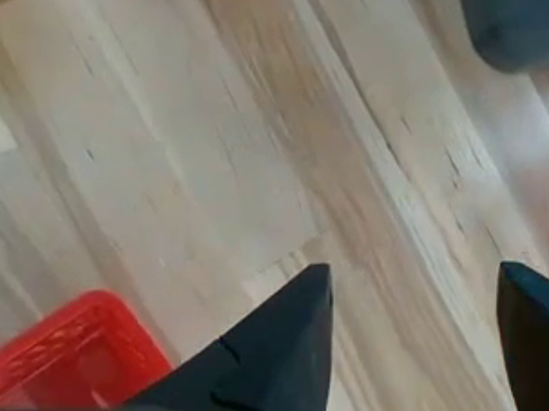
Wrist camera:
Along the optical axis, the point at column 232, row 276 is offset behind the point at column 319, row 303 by 16 cm.
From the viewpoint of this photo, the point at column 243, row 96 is 25 cm away.
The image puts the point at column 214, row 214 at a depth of 25 cm.
